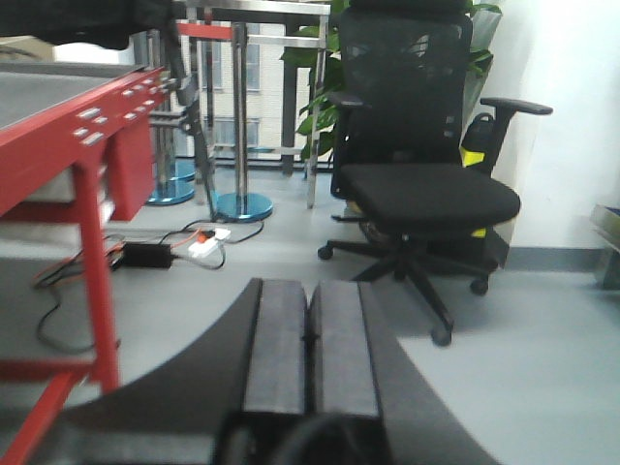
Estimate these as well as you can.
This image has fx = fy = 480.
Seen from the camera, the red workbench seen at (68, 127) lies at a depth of 83.9 centimetres.
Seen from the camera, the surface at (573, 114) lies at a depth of 169.9 centimetres.
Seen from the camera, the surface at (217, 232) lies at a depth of 206.9 centimetres.
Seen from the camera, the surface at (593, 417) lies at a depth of 122.7 centimetres.
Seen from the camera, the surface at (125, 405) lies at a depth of 6.5 centimetres.
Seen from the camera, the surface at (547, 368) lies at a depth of 139.1 centimetres.
